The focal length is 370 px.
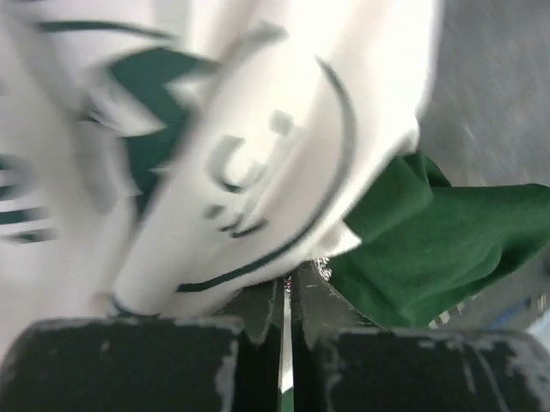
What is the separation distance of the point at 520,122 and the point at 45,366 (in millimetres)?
274

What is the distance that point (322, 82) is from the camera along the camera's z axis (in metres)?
0.100

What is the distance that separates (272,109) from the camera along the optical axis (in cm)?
9.8

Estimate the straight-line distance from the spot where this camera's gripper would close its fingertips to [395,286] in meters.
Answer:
0.058

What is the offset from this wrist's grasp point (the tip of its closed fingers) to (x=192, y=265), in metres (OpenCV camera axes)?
(-0.028, -0.003, -0.047)

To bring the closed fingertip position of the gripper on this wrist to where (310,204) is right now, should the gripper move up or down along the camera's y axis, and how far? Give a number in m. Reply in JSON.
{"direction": "up", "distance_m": 0.019}

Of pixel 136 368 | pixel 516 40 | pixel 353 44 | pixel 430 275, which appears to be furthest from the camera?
pixel 516 40

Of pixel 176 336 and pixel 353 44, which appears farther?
pixel 353 44

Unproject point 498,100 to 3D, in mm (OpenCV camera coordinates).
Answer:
(133, -62, 212)

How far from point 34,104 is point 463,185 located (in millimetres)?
219

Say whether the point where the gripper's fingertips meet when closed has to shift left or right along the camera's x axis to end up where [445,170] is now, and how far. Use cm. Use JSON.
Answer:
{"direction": "right", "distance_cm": 9.4}

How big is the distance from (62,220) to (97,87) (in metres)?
0.045

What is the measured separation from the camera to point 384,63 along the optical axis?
0.104m

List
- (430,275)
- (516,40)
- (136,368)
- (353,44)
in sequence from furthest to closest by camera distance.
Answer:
(516,40)
(430,275)
(353,44)
(136,368)

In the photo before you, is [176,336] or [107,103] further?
[107,103]

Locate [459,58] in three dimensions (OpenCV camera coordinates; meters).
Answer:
(0.095, -0.076, 0.185)

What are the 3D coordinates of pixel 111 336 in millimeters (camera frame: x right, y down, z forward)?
(-14, 12, 33)

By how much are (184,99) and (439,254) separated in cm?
12.4

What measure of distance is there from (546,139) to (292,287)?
0.825ft

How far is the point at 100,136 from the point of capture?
0.381 feet

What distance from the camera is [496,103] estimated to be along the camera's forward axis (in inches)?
8.34

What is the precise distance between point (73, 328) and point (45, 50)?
103 mm

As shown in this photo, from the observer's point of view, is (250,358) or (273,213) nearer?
(250,358)

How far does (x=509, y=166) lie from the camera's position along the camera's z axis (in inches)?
9.47

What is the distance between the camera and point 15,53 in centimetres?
10.7

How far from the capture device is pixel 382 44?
0.103 meters

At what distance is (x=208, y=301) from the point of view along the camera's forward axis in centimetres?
10.2
